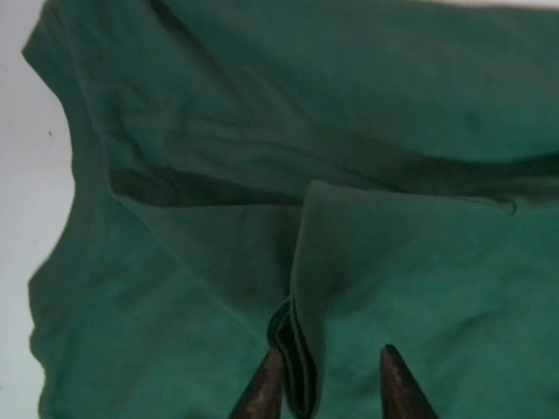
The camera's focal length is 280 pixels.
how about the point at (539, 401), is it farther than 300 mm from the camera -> no
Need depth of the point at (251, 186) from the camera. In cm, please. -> 16.1
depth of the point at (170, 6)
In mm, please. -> 169
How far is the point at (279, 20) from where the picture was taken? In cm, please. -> 15.4
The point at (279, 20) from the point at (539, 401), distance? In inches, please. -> 9.1
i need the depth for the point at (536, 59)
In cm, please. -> 12.1
